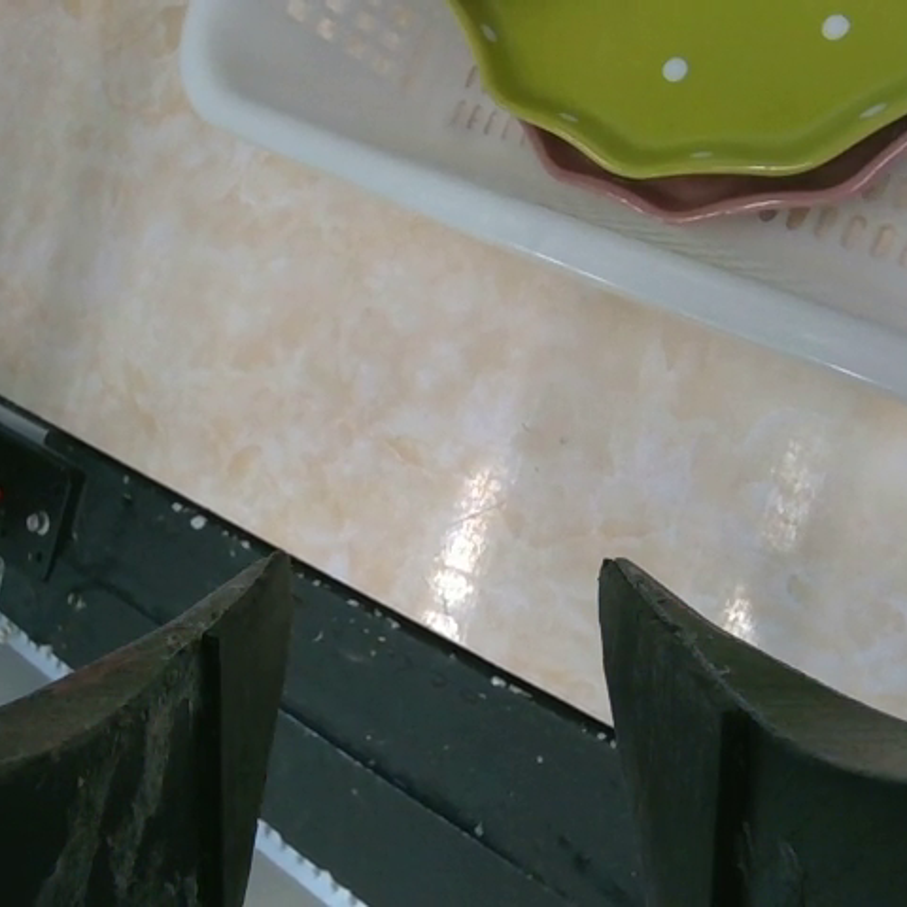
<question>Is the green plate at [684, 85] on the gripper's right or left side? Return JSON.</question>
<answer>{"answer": "right"}</answer>
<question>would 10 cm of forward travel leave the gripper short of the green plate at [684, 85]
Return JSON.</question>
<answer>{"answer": true}</answer>
